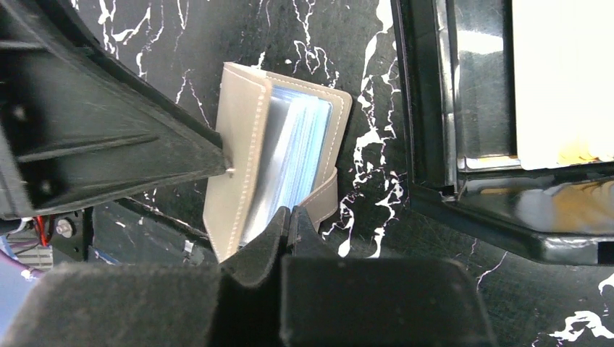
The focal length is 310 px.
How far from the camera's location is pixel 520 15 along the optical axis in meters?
0.12

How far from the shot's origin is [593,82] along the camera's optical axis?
4.76 inches

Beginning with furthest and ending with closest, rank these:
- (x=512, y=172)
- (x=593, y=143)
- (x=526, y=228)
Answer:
(x=512, y=172), (x=593, y=143), (x=526, y=228)

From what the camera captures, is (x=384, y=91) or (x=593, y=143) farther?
(x=384, y=91)

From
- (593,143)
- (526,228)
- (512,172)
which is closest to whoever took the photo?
(526,228)

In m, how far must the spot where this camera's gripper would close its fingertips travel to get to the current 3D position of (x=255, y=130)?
0.04

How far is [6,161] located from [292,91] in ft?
0.39

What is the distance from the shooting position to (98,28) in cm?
23.7

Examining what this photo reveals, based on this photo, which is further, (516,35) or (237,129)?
(237,129)

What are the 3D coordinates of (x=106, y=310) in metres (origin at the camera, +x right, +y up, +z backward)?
(-0.020, -0.013, -0.030)

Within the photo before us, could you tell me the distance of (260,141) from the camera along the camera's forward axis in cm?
15.4

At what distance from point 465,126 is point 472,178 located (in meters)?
0.03

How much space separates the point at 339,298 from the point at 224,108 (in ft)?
0.53

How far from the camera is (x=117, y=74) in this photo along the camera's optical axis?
153mm

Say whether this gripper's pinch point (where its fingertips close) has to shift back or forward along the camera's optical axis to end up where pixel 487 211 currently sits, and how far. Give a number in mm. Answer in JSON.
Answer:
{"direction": "back", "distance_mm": 38}

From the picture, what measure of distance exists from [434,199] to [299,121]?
2.89 inches

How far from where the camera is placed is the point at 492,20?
144mm

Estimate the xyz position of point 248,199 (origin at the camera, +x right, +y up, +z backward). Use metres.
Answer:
(-0.030, -0.012, -0.163)

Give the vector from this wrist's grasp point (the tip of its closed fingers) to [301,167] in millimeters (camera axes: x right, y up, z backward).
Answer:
(5, 23, -16)

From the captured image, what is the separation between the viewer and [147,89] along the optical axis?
0.528ft

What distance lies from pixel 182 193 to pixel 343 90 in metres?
0.15

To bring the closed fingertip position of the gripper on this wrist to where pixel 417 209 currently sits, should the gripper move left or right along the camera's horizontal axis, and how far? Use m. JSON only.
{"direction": "right", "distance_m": 0.057}

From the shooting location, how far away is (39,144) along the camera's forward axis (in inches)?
4.85

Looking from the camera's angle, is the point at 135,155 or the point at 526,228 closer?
the point at 526,228

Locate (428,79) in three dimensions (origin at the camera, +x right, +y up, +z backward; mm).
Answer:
(49, 39, -126)

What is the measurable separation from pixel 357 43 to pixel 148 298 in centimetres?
16.8

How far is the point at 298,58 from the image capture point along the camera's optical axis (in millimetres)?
184
